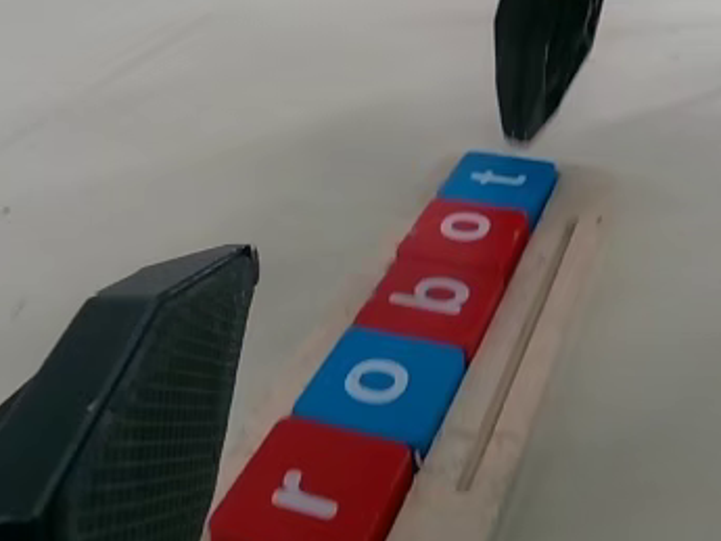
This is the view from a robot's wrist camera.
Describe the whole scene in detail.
A light wooden rack sits on a pale, plain surface and holds a row of red and blue letter tiles that spell "robot". The tiles carry white lowercase letters, and the rack has a long groove beside them. Two black gripper fingers reach into view, one at the lower left and one at the top right.

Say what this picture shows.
The picture shows red and blue letter tiles spelling "robot" in a wooden rack, with black gripper fingers on either side.

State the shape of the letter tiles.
The tiles are roughly square with rounded corners.

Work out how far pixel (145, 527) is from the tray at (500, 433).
12.9 cm.

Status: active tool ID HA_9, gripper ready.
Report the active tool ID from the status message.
HA_9

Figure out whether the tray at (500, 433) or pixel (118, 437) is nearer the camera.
Pixel (118, 437).

